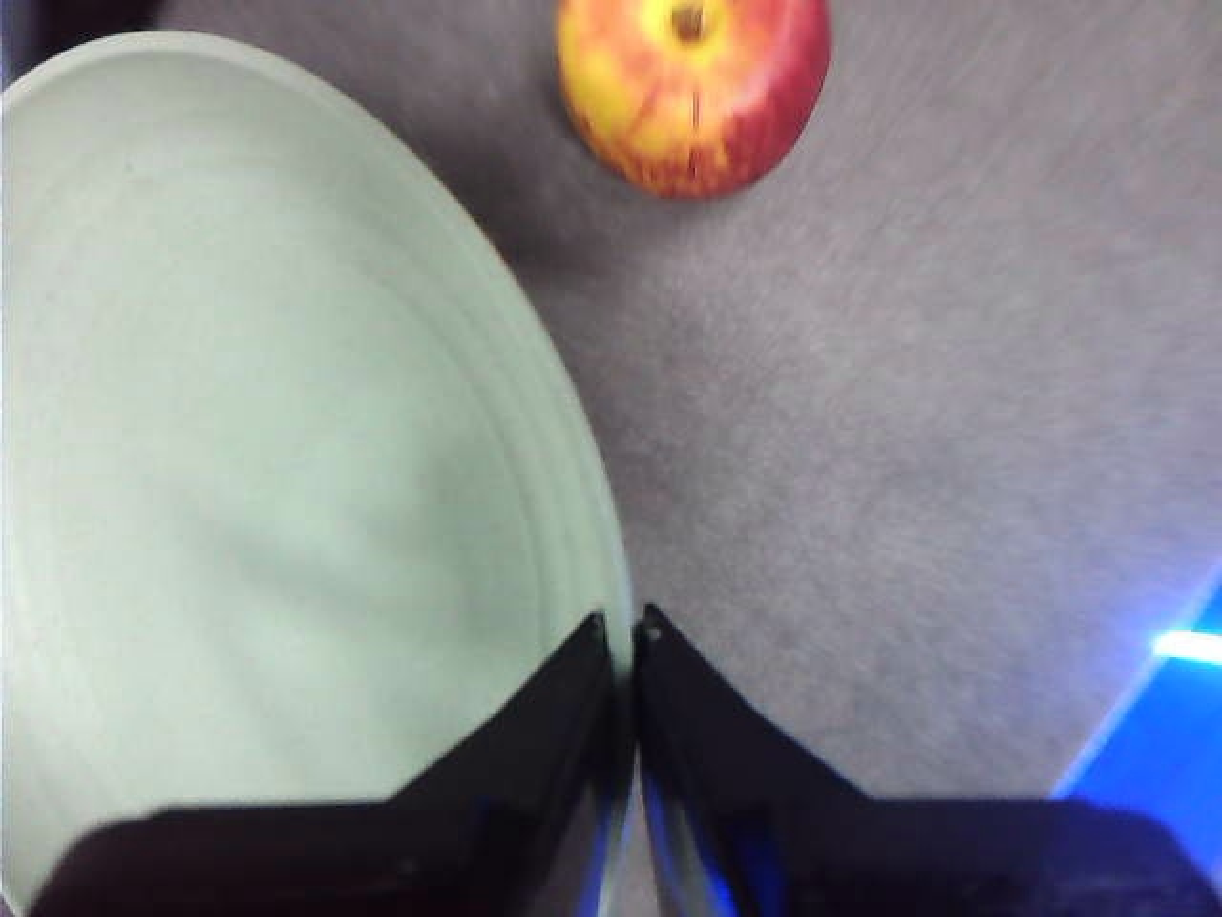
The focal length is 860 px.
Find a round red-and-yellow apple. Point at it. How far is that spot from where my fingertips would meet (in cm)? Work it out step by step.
Where the fingertips would meet: pixel (624, 634), depth ≈ 13.3 cm
Round red-and-yellow apple: pixel (690, 94), depth ≈ 20.2 cm
Forward = object depth − fingertip depth = 20.2 − 13.3 = 6.9 cm
Right of the fingertips ≈ 1.5 cm
Down from the fingertips ≈ -11.2 cm
Straight-line distance = √(forward² + right² + down²) = √(6.9² + 1.5² + (-11.2)²) = 13.2 cm
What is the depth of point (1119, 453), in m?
0.237
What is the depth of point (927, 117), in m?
0.249
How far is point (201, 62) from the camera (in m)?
0.150
